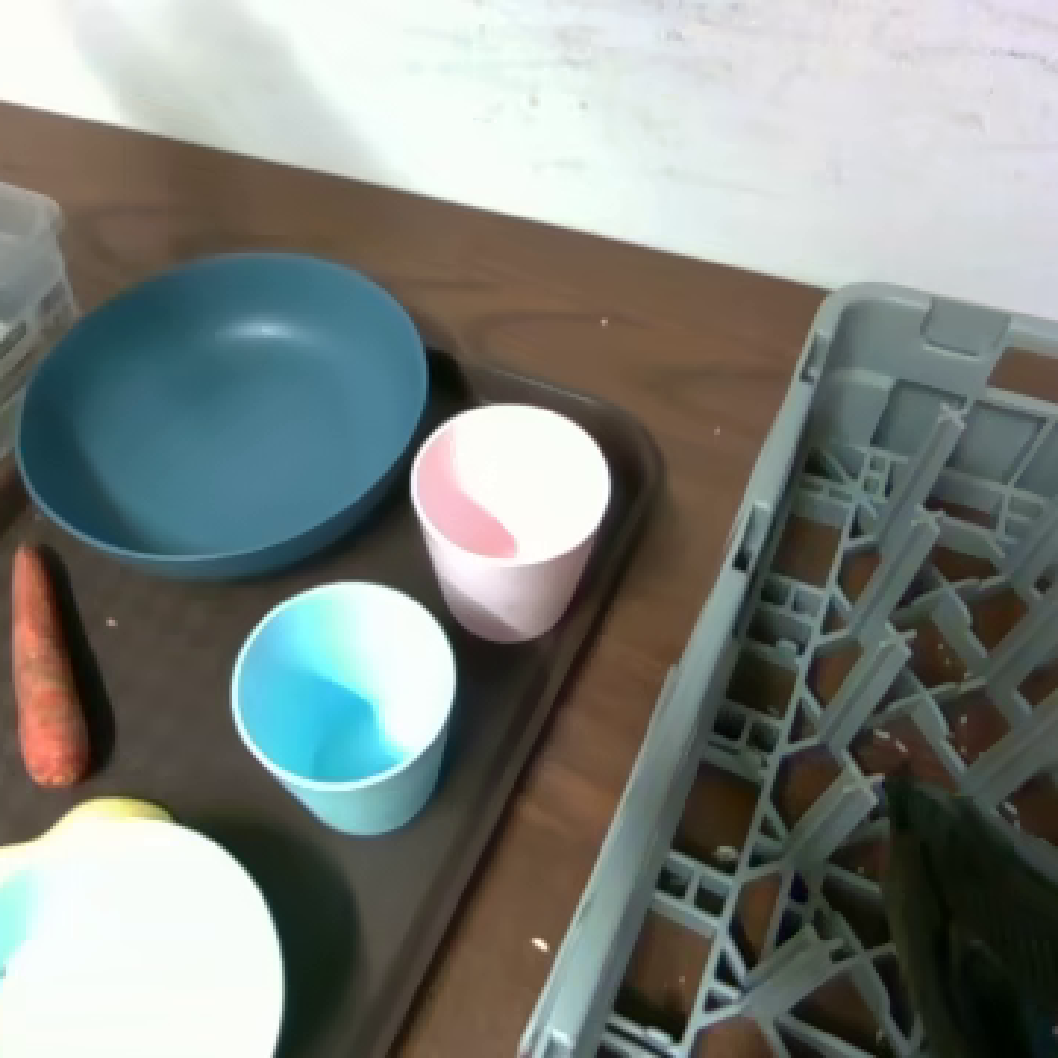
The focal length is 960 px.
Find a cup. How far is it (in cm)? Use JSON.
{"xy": [348, 659], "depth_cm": 36.3}
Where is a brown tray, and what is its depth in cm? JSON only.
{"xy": [360, 891], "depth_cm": 36.2}
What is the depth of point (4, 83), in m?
0.727
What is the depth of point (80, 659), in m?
0.435
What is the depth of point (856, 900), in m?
0.334
